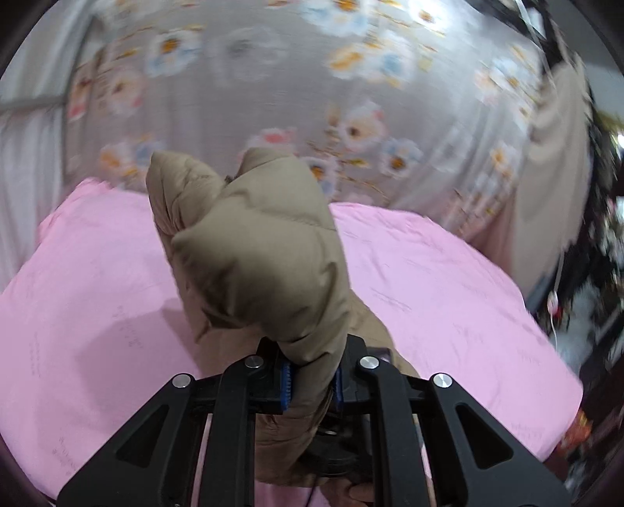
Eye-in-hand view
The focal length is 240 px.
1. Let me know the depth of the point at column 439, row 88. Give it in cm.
60.9 centimetres
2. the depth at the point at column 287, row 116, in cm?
63.3 centimetres
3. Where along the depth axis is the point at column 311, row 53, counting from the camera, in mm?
510 millimetres
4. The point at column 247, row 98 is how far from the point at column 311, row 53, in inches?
9.1 inches
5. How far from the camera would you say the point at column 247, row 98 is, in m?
0.572 metres
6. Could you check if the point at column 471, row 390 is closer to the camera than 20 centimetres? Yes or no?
no
